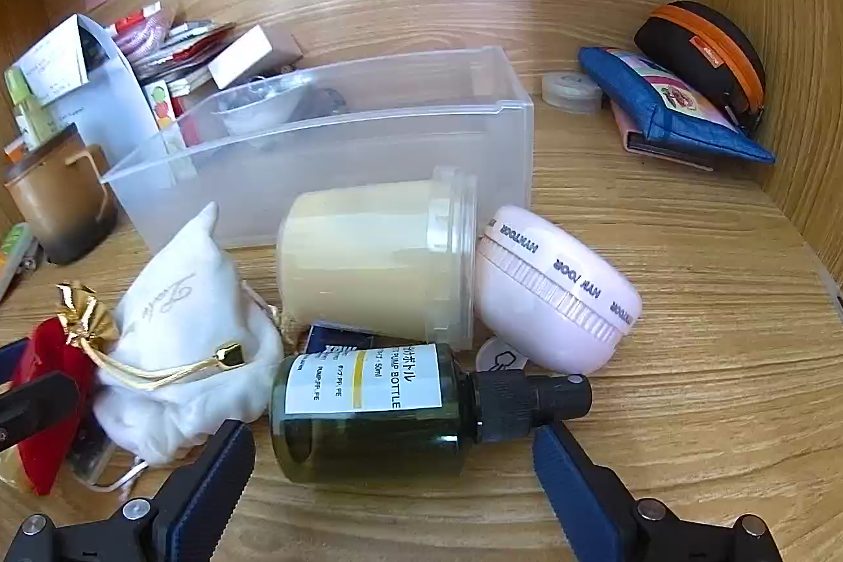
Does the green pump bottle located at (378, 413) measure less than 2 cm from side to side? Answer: no
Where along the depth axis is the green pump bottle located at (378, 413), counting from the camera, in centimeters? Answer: The depth is 10.1 cm.
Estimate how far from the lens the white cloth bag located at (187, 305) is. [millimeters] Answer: Roughly 140 mm.
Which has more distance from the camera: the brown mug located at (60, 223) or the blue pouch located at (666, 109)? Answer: The brown mug.
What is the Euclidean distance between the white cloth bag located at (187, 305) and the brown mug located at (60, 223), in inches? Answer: My estimate is 10.1 in.
